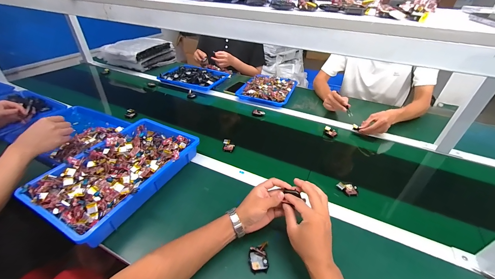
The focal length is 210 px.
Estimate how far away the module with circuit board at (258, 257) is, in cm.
44.1
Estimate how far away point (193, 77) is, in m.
1.18
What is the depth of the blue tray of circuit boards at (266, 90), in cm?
110.8
